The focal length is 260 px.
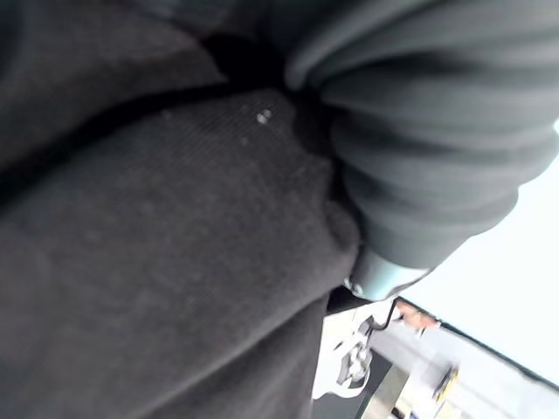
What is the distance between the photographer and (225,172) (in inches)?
2.64

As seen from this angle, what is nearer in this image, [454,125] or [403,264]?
[454,125]

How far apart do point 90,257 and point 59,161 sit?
0.069 feet

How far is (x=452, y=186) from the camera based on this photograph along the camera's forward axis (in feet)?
0.21

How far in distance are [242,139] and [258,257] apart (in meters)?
0.03

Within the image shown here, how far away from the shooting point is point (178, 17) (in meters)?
0.06

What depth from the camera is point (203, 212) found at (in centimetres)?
6.5

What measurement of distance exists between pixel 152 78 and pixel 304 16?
0.04 m

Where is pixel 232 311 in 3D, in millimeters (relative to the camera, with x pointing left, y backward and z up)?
(14, -66, -24)

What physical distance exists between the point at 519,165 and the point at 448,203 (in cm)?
1.6

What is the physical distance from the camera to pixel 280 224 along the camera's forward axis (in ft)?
0.24

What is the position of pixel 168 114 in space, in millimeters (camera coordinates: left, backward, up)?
(28, -62, 24)

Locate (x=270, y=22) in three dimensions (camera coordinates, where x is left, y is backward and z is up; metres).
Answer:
(0.004, -0.063, 0.046)

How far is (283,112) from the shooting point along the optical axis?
74 mm

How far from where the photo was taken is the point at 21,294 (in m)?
0.05

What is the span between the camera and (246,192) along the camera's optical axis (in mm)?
70

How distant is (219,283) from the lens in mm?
66

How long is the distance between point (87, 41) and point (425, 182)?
81mm

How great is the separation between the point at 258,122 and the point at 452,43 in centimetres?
4.5

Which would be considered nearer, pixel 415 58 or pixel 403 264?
pixel 415 58
